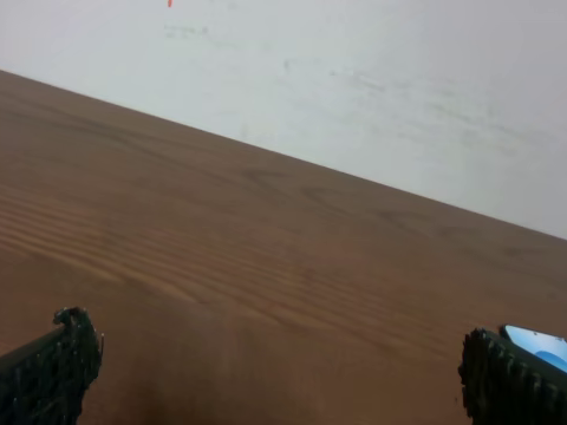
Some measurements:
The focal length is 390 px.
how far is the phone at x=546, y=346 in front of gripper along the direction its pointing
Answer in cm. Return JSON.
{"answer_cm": 21.4}
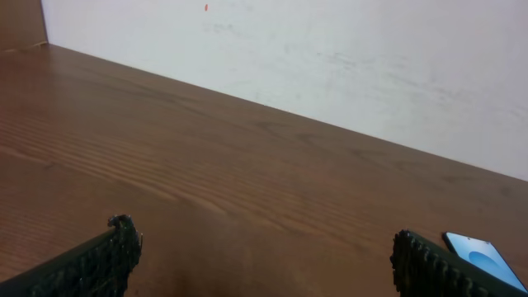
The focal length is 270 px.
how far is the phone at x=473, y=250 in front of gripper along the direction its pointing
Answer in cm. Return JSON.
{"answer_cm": 19.4}
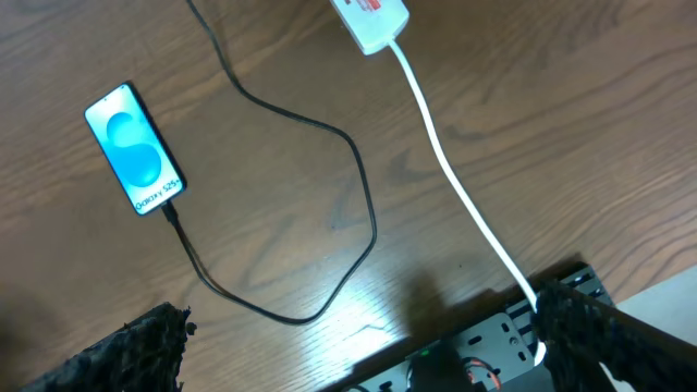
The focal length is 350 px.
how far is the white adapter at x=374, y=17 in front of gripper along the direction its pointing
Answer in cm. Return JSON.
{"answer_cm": 36.5}
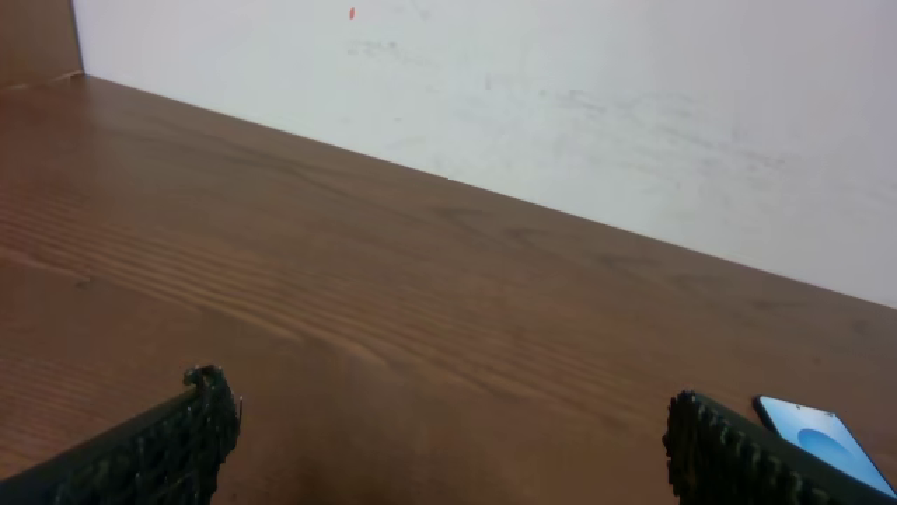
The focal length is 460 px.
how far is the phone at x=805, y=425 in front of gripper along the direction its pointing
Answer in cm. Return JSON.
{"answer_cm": 19.4}
